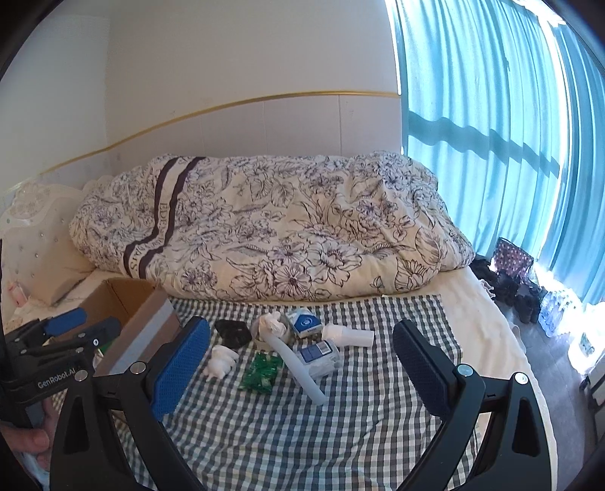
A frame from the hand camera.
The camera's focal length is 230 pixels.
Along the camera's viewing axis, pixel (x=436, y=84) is 90.8 cm out.
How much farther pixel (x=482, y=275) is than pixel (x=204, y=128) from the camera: 22.2 cm.
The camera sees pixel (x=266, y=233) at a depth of 66.4 cm.
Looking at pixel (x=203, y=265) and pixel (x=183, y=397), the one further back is pixel (x=203, y=265).
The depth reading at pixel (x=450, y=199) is 124.4 cm.
